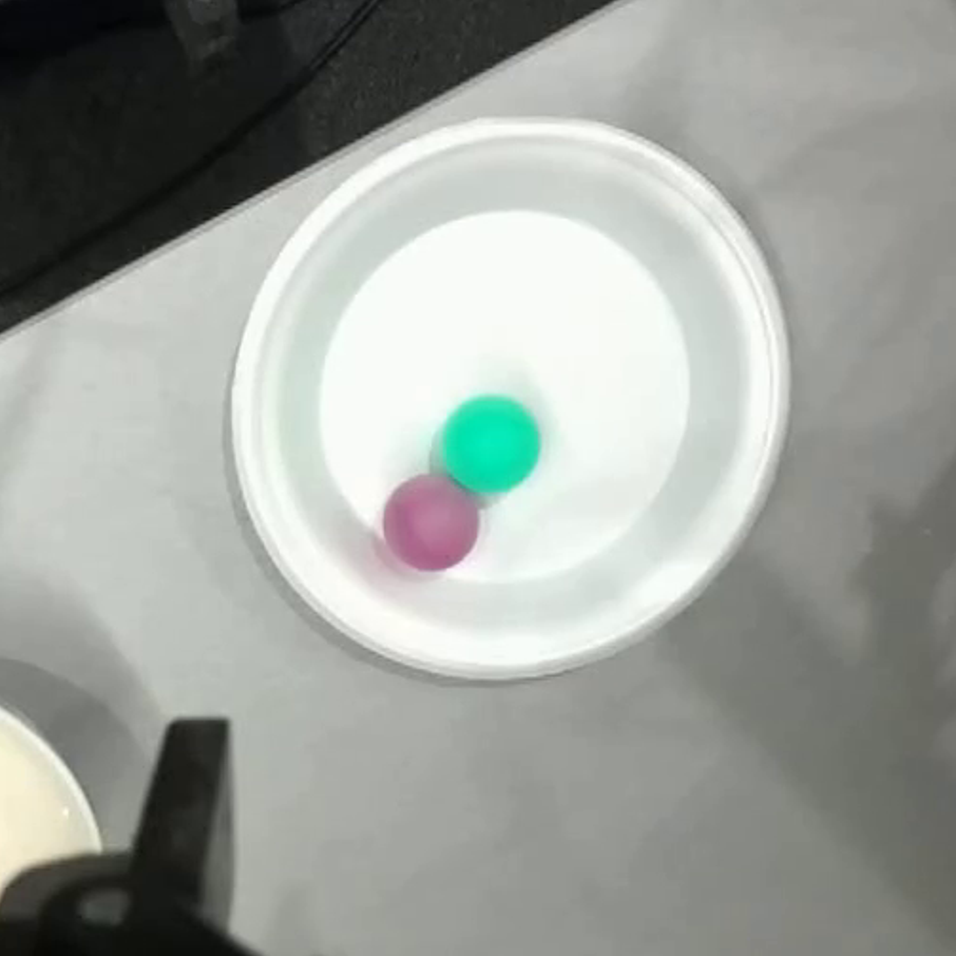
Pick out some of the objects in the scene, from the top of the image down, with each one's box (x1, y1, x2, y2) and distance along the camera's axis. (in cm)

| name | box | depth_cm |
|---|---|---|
| white bowl | [230, 120, 789, 680] | 56.0 |
| green ball | [439, 395, 542, 496] | 54.0 |
| purple ball | [382, 473, 479, 572] | 54.1 |

